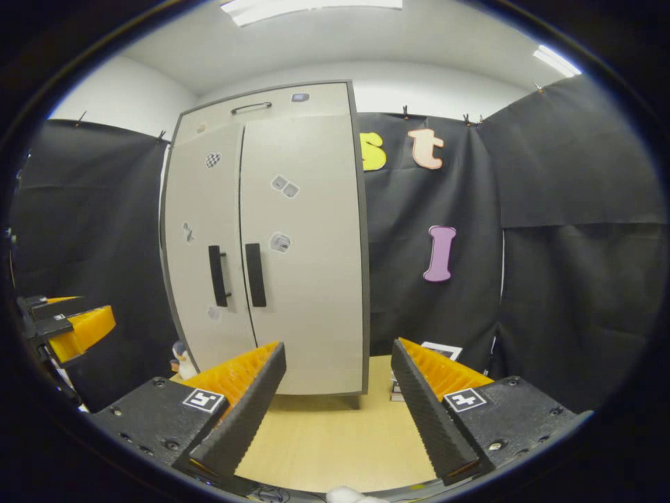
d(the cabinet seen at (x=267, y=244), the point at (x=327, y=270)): 0.137 m
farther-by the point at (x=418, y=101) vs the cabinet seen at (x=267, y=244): 0.530 m
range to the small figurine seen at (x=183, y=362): 0.525 m
